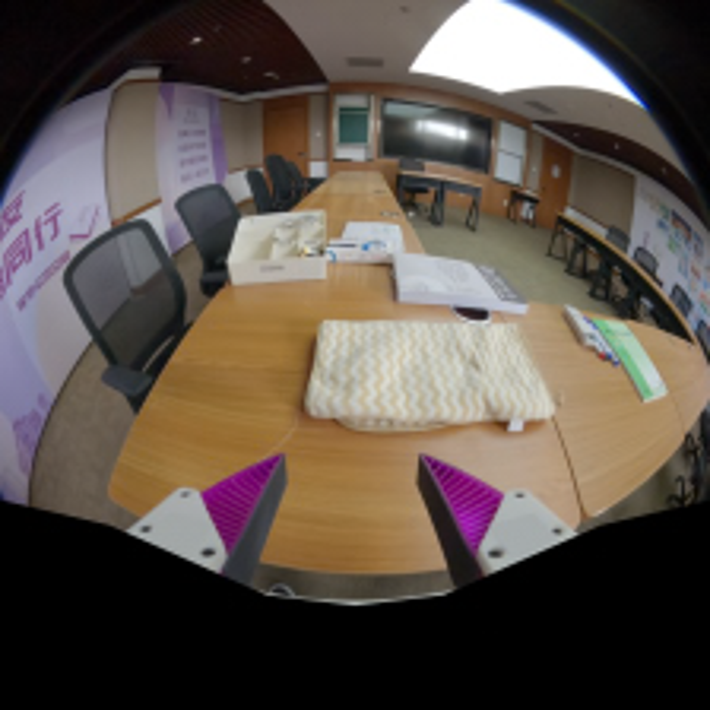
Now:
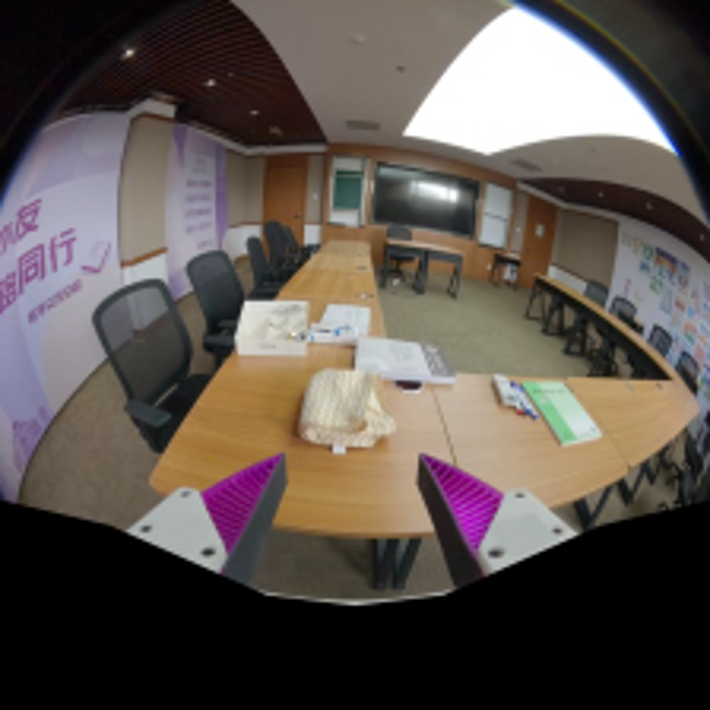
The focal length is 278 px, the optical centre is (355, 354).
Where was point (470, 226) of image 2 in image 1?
[484, 162]
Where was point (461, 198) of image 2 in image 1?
[472, 136]
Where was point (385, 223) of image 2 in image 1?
[395, 157]
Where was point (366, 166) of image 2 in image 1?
[371, 102]
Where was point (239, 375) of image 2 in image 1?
[235, 312]
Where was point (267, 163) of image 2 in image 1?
[265, 106]
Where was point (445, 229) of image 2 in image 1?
[458, 163]
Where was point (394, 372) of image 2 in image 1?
[452, 295]
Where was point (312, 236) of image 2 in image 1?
[318, 171]
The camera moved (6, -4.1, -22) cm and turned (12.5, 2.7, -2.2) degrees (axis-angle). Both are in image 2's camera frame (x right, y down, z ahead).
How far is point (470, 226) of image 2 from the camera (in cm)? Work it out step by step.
Match in image 1: (484, 162)
Lens distortion: too large to triangulate
Depth by eye ≈ 530.9 cm
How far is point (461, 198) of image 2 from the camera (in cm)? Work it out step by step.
Match in image 1: (472, 136)
Lens distortion: too large to triangulate
Depth by eye ≈ 498.8 cm
